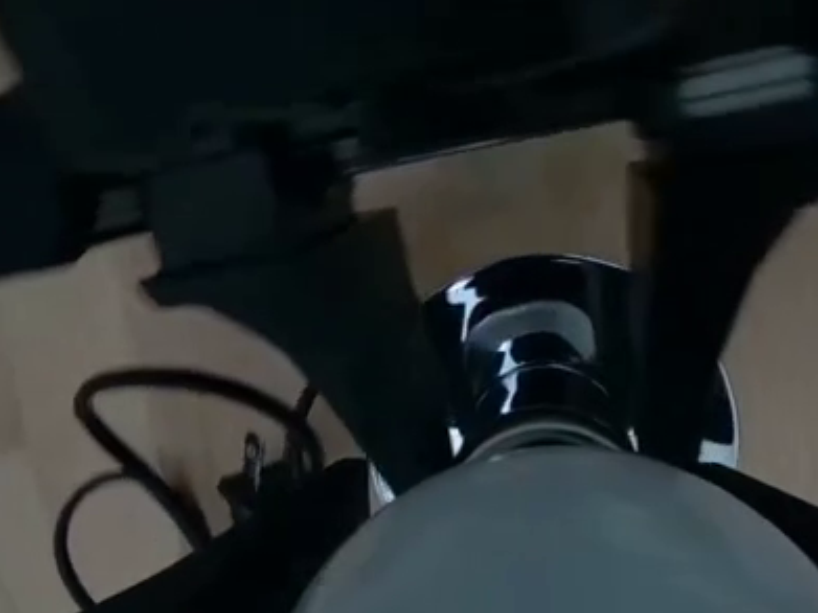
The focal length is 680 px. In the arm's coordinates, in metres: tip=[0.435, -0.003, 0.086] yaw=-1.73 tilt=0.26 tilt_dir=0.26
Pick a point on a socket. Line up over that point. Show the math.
Socket: pixel (542, 360)
Spot straight below the gripper: (526, 478)
Error right in the image ≈ 0.003 m
Error up in the image ≈ 0.012 m
Image right, in the arm's axes = (cos(yaw), sin(yaw)) = (cos(-1.73), sin(-1.73)) = (-0.159, -0.987)
Image up, in the arm's axes = (-sin(yaw), cos(yaw)) = (0.987, -0.159)
Move = error right × image right + error up × image up = 0.003 × (-0.159, -0.987) + 0.012 × (0.987, -0.159) = (0.011, -0.005) m
Target = tip + move = (0.435, -0.003) + (0.011, -0.005) = (0.446, -0.008) m
Distance to move = √(0.011² + (-0.005)²) = 0.012 m
Lined up before the move (within 0.02 m)? 0.012 < 0.02, so yes
